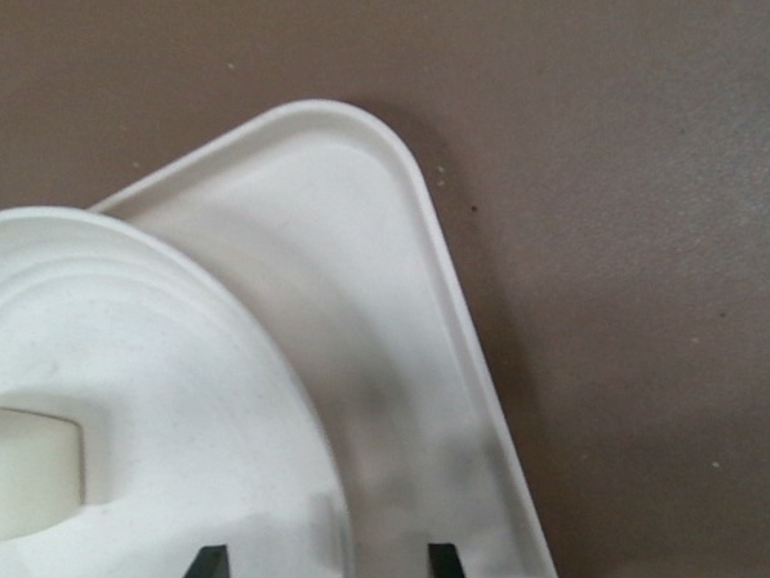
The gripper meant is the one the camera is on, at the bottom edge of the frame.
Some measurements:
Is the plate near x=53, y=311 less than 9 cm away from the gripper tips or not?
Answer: no
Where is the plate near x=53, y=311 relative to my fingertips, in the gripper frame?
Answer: left: 9.1 cm, up: 7.0 cm and forward: 3.8 cm
